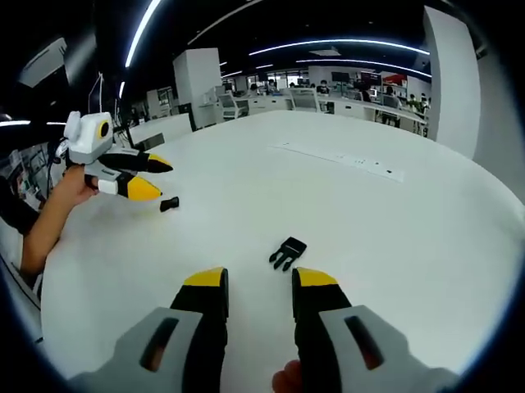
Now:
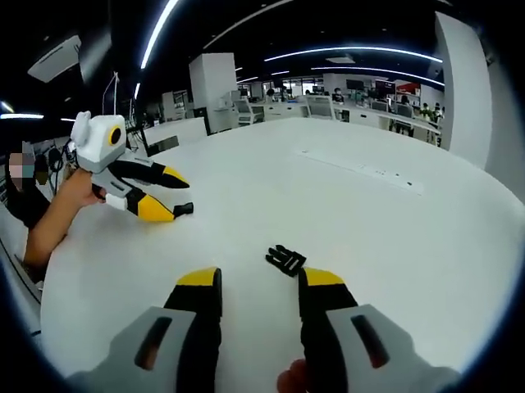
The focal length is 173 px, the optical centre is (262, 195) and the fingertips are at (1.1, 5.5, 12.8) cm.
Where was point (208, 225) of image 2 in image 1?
[196, 219]
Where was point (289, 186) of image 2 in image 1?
[271, 178]
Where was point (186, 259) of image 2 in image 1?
[177, 253]
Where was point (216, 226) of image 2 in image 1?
[203, 219]
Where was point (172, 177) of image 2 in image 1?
[157, 161]
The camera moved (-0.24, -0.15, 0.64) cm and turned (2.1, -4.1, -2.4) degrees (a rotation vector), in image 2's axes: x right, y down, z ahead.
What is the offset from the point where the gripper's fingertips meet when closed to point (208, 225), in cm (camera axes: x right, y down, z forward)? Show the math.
Same point in image 1: (196, 219)
Lens distortion: small
Corrected for the turn = (196, 219) rotated by (-2.1, 4.1, 2.4) degrees = (208, 222)
Shift in y = 222 − 225 = -3 px, too small to triangulate
Estimated depth ≈ 19.2 cm
Right of the camera ≈ -6.2 cm
Down from the camera ≈ 3.5 cm
Offset = (right, down, depth) − fingertips = (-6.2, 3.5, 19.2) − (1.1, 5.5, 12.8) = (-7.3, -2.0, 6.4) cm
Between the fingers? no
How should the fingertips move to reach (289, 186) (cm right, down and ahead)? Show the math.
Same point in image 1: (271, 178)
Lens distortion: small
Corrected for the turn = (271, 178) rotated by (-2.1, 4.1, 2.4) degrees = (284, 185)
Shift in x = 284 − 289 = -5 px, too small to triangulate
Estimated depth ≈ 25.0 cm
Right of the camera = (x − centre x) × depth / focal length = (289 − 262) × 25.0 / 173 = 3.9 cm
Down from the camera = (y − centre y) × depth / focal length = (186 − 195) × 25.0 / 173 = -1.3 cm
Offset = (right, down, depth) − fingertips = (3.9, -1.3, 25.0) − (1.1, 5.5, 12.8) = (2.8, -6.8, 12.2) cm
Between the fingers? no
